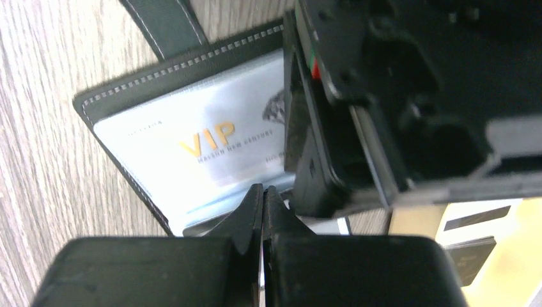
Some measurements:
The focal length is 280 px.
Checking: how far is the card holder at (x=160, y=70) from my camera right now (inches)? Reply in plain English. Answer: 4.6 in or so.
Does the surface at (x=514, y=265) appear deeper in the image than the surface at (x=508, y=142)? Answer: yes
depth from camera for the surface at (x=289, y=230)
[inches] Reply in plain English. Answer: The camera is 3.3 in from the surface at (x=289, y=230).
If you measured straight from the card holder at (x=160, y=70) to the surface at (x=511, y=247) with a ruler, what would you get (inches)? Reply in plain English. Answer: roughly 10.4 in
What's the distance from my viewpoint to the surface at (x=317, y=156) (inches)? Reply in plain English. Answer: That's 2.5 in.
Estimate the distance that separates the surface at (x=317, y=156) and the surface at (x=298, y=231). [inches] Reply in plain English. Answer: About 1.2 in.
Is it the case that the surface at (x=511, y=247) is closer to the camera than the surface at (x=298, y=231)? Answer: no
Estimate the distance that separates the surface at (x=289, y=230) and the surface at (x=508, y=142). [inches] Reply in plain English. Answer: Close to 2.2 in.
